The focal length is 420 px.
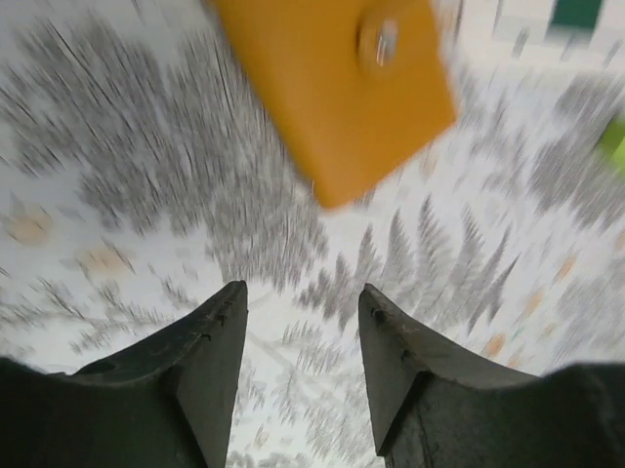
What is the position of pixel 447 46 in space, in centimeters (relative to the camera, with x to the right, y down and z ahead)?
(6.3, -8.7, 19.6)

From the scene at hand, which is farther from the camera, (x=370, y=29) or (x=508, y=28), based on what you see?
(x=508, y=28)

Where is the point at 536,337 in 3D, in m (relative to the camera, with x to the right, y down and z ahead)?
(0.171, 0.079, 0.320)

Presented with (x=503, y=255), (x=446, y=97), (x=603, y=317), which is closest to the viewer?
(x=446, y=97)

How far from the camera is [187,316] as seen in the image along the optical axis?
10.7cm

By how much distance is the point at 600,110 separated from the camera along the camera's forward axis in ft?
0.843

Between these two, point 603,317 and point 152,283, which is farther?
point 603,317

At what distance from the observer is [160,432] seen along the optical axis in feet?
0.207

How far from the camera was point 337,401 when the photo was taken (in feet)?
0.825

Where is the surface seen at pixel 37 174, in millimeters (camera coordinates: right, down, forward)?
(-97, -21, 145)

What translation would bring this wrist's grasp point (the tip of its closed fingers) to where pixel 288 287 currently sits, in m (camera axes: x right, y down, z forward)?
(-0.008, 0.006, 0.058)

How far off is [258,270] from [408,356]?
0.123 metres

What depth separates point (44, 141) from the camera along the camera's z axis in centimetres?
14.3

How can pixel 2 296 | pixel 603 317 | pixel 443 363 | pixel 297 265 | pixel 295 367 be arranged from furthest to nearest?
pixel 603 317, pixel 295 367, pixel 297 265, pixel 2 296, pixel 443 363

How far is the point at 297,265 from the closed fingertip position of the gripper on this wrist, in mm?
56

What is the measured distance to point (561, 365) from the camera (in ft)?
1.158

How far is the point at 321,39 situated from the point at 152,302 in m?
0.127

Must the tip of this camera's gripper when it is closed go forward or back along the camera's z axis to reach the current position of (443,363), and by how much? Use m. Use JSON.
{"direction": "back", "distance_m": 0.072}

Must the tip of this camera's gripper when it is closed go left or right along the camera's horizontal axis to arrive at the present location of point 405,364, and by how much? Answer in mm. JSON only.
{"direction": "right", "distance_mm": 22}

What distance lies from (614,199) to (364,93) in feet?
0.773

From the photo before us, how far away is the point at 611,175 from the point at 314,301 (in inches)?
8.92

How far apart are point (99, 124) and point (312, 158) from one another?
0.079 meters

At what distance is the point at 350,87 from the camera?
16.3cm

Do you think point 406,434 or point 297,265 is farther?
point 297,265

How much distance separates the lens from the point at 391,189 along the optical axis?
212 mm

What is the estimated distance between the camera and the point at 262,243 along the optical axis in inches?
7.57

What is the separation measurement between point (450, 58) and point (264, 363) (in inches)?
6.95
